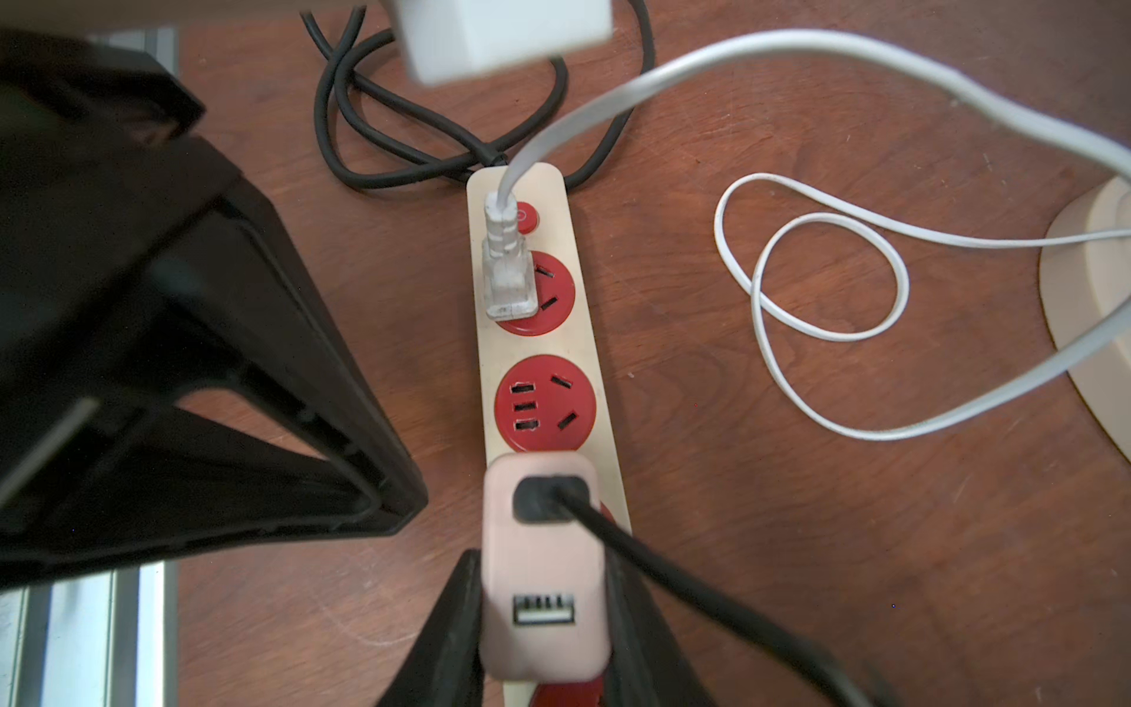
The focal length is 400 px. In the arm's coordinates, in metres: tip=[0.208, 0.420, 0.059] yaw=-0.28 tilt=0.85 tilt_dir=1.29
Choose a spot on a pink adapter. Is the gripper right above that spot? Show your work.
Pink adapter: at (542, 551)
Going straight down, the gripper lands at: (549, 573)
Gap right in the picture ≈ -0.001 m
Gap up in the picture ≈ 0.006 m
Picture right, in the arm's axes = (cos(yaw), sin(yaw)) = (cos(-0.28), sin(-0.28)) = (0.961, -0.276)
Picture up, in the arm's axes = (-sin(yaw), cos(yaw)) = (0.276, 0.961)
Move = gap right × picture right + gap up × picture up = -0.001 × (0.961, -0.276) + 0.006 × (0.276, 0.961) = (0.001, 0.006) m
Goal = tip + move = (0.208, 0.420) + (0.001, 0.006) = (0.209, 0.426) m
Distance to move = √(0.001² + 0.006²) = 0.006 m
Lined up (within 0.02 m)? 0.006 < 0.02, so yes
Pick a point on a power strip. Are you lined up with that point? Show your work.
Power strip: at (542, 346)
Going straight down, the gripper lands at: (549, 573)
Gap right in the picture ≈ -0.003 m
Gap up in the picture ≈ 0.068 m
Picture right, in the arm's axes = (cos(yaw), sin(yaw)) = (cos(-0.28), sin(-0.28)) = (0.961, -0.276)
Picture up, in the arm's axes = (-sin(yaw), cos(yaw)) = (0.276, 0.961)
Move = gap right × picture right + gap up × picture up = -0.003 × (0.961, -0.276) + 0.068 × (0.276, 0.961) = (0.016, 0.066) m
Goal = tip + move = (0.208, 0.420) + (0.016, 0.066) = (0.224, 0.486) m
Distance to move = √(0.016² + 0.066²) = 0.068 m
Lined up (within 0.02 m)? 0.068 ≥ 0.02, so no
